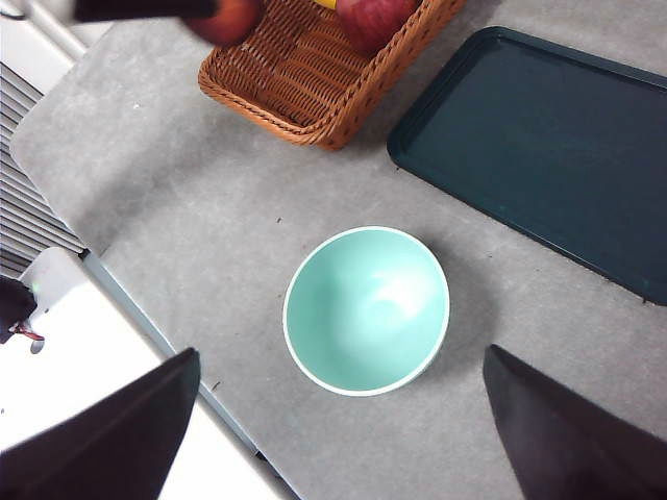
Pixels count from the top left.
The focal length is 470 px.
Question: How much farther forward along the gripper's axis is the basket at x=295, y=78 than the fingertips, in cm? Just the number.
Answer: 42.9

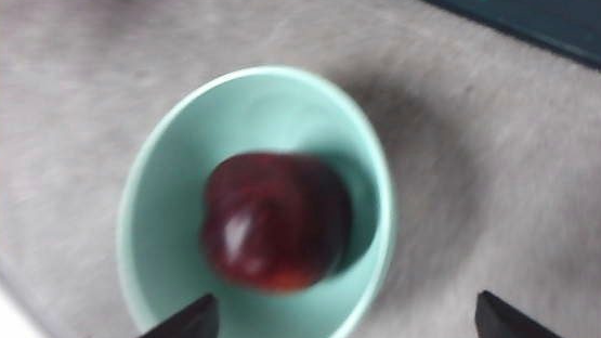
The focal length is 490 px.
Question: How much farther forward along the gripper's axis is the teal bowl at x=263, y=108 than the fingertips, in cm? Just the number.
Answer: 11.2

